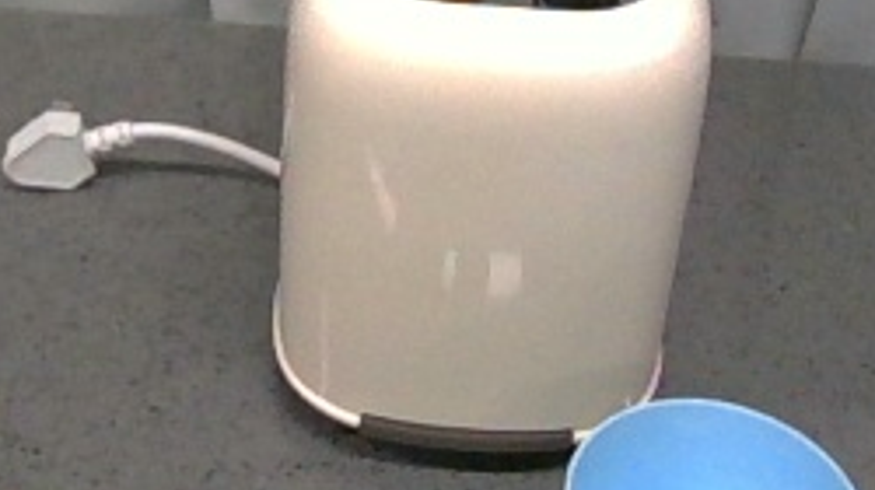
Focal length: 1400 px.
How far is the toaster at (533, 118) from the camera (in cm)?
42.1
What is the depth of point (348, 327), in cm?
44.8
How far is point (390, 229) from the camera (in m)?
0.42
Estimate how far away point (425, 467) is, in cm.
47.6
